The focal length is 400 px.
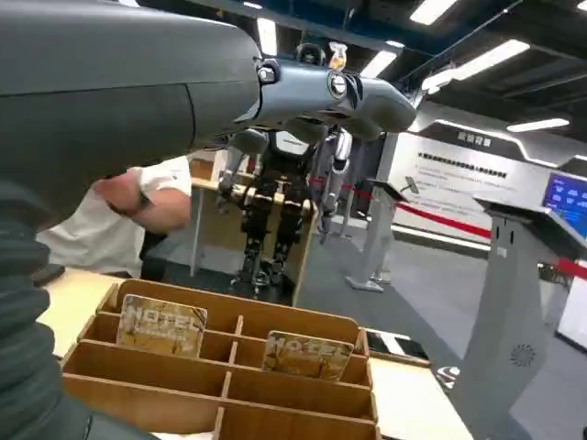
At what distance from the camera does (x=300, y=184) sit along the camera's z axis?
2209mm

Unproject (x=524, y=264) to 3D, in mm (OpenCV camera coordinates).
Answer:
(725, 140, 1212)

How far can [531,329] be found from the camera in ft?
4.021

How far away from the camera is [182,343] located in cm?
25.7

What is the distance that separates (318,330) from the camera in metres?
0.302

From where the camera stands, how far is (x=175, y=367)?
0.255 meters

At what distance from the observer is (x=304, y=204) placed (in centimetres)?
223.5

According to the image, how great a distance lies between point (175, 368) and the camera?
255mm

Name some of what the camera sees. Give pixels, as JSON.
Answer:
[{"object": "box", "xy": [223, 380]}]

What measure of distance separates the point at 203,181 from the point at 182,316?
2562mm

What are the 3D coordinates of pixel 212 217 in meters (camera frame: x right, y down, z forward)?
(-0.578, -0.016, 2.890)

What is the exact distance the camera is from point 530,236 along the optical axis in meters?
1.204

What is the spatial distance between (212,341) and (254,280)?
7.511 feet
